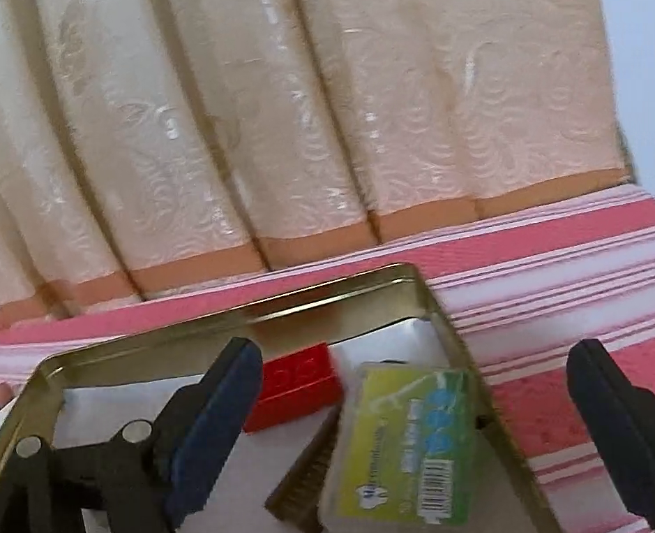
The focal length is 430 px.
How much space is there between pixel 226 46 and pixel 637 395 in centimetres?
35.7

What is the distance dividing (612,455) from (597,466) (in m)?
0.10

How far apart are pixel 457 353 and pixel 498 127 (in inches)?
9.23

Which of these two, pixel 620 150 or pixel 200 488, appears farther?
pixel 620 150

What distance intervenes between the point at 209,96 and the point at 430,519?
0.35m

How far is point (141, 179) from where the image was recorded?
0.38 m

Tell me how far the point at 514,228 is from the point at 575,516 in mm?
267

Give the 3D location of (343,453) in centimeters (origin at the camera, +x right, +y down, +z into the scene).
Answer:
(0.4, 7.0, 15.1)

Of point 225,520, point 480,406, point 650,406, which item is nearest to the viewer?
point 650,406

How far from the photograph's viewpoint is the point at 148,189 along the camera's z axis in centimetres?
37.9

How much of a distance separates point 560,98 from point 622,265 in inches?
6.32

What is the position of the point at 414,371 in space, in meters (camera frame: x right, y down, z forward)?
(0.036, 0.045, 0.176)

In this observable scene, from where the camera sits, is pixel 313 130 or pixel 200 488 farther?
pixel 313 130

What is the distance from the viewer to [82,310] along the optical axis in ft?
1.52

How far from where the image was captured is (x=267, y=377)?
232 millimetres

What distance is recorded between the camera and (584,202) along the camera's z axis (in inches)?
13.65

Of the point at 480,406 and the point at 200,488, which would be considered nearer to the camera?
the point at 200,488

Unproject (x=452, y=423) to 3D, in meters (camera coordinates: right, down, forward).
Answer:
(0.045, 0.061, 0.151)

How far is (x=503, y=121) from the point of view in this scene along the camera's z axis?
32.9cm

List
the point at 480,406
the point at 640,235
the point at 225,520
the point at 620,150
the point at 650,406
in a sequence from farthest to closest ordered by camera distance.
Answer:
1. the point at 620,150
2. the point at 640,235
3. the point at 225,520
4. the point at 480,406
5. the point at 650,406

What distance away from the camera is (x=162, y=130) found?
0.35 meters

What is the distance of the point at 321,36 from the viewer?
30.2 centimetres

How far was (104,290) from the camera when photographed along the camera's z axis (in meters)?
0.44
